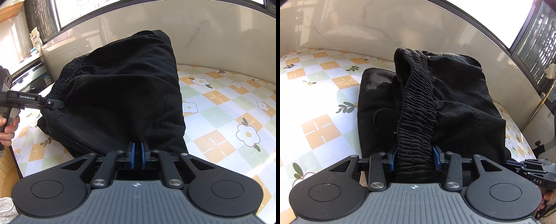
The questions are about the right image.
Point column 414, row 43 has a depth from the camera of 0.432 meters.
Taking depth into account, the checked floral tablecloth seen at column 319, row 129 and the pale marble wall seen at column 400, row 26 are 0.415 meters apart.
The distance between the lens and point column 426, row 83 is 0.149 meters.
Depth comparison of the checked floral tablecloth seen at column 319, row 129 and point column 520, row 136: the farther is point column 520, row 136.
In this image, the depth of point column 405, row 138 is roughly 0.122 meters.
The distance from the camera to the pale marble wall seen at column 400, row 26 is 0.373 meters.
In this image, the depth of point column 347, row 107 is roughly 0.218 meters.
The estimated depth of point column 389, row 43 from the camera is 0.415 meters.
